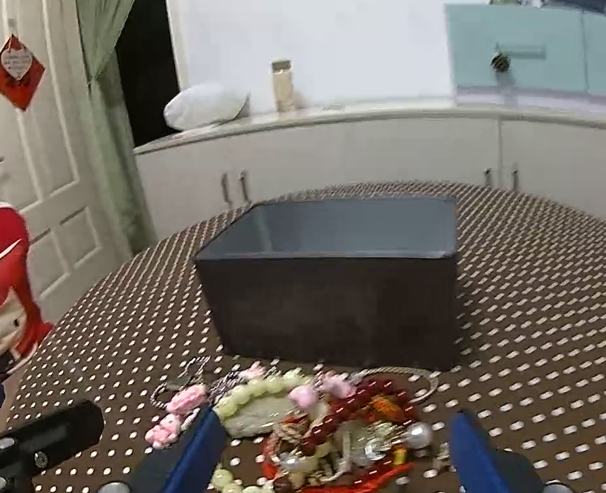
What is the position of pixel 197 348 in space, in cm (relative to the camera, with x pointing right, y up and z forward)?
(-7.0, -6.5, 25.3)

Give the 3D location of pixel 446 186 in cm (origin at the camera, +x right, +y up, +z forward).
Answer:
(18.3, 8.2, 49.6)

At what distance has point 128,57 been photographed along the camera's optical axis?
212.7 cm

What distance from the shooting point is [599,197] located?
819 mm

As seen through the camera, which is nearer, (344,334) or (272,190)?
(344,334)

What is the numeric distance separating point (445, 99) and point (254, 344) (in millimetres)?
1207

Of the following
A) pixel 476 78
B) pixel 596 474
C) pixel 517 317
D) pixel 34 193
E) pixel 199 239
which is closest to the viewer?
pixel 596 474

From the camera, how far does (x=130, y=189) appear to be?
237.9 cm

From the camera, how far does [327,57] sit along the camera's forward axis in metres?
1.395

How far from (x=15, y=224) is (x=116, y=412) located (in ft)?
2.998

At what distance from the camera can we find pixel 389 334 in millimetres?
195

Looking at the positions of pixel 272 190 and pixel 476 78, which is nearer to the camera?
pixel 476 78

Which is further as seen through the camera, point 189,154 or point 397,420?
point 189,154

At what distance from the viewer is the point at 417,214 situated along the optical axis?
8.94 inches

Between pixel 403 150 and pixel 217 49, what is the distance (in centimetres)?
101.4

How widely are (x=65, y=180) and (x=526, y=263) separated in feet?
7.149

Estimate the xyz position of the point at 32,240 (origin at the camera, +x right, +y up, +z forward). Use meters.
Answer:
(-1.294, 0.084, 1.621)

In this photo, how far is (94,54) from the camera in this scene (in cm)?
192.2

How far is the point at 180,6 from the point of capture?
150.6 centimetres

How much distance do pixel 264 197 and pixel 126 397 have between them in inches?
39.55

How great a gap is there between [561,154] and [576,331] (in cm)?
83.3

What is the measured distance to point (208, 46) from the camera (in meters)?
1.547

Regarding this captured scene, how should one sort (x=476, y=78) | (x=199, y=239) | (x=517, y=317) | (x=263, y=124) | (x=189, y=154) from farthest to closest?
(x=189, y=154)
(x=263, y=124)
(x=476, y=78)
(x=199, y=239)
(x=517, y=317)
